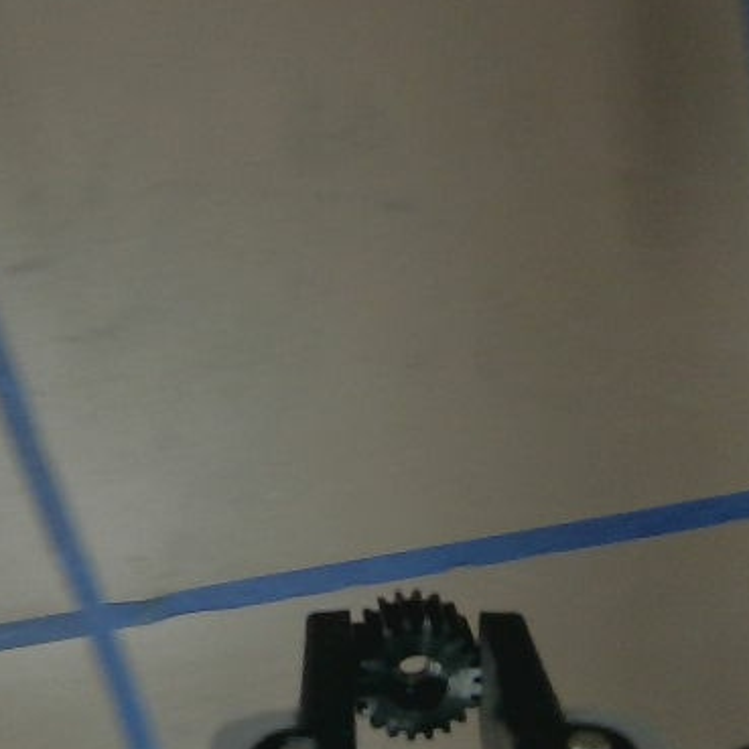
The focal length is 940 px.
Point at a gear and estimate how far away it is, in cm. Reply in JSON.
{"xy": [419, 662], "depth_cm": 16.6}
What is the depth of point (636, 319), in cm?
27.8
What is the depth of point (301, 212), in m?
0.272
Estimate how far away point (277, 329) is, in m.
0.283
